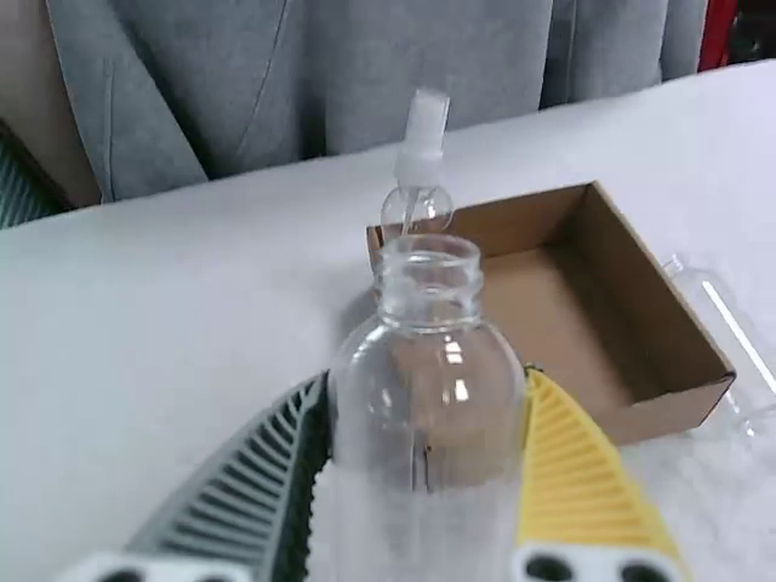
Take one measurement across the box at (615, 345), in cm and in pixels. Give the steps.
Real size ≈ 17.2 cm
Endpoints: (505, 199), (680, 432)
Apparent size = √((680 - 505)² + (432 - 199)²) = 291 px
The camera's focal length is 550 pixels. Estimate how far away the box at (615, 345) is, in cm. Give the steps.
Depth = focal length × real size / apparent size = 550 × 17.2 / 291 = 32.5 cm
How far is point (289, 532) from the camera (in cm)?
8.7
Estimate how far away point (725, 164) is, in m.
0.440
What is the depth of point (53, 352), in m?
0.381
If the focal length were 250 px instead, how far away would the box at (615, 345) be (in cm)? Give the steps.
Depth = focal length × real size / apparent size = 250 × 17.2 / 291 = 14.8 cm
